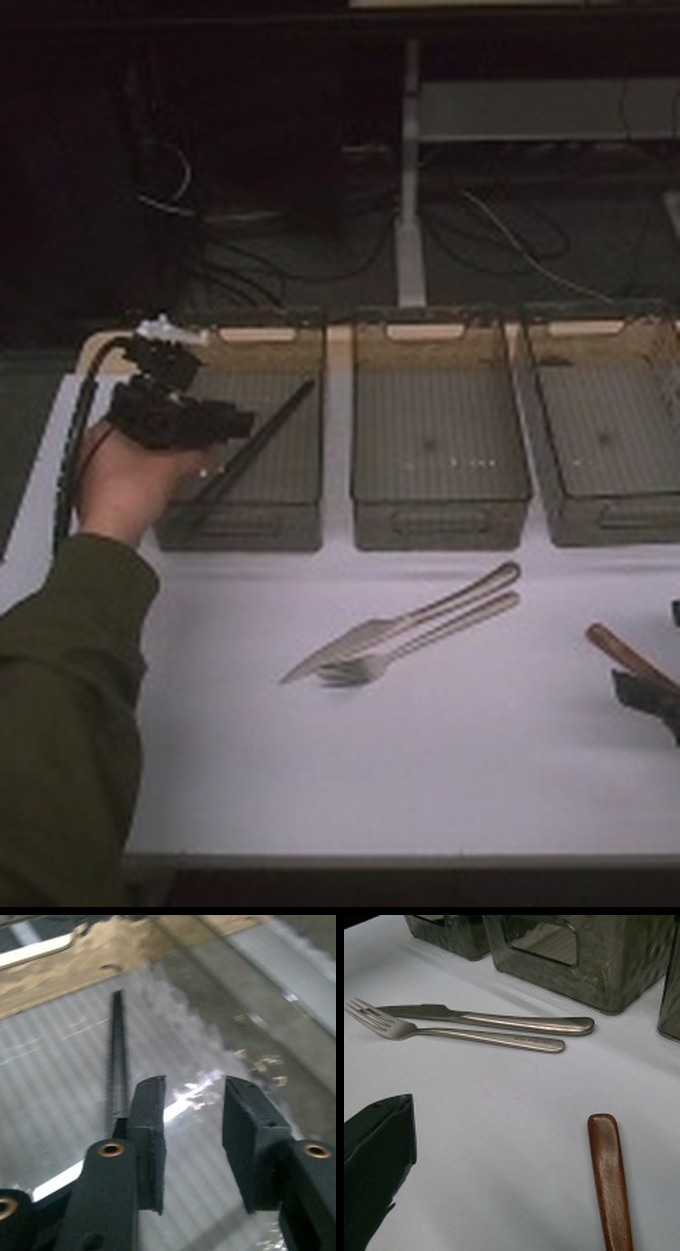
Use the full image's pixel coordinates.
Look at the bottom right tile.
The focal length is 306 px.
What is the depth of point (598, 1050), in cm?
21.0
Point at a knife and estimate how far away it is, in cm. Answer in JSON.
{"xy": [493, 1020], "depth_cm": 24.6}
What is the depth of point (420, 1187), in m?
0.163
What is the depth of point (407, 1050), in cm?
24.8
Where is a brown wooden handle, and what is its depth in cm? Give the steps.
Location: (607, 1174)
Edge pixels: (595, 1185), (624, 1180)
Size in pixels = √((624 − 595)² + (1185 − 1180)²) = 29 px
True size ≈ 1.4 cm
Depth = focal length × true size ÷ size in pixels = 306 × 1.4 ÷ 29 = 14.8 cm
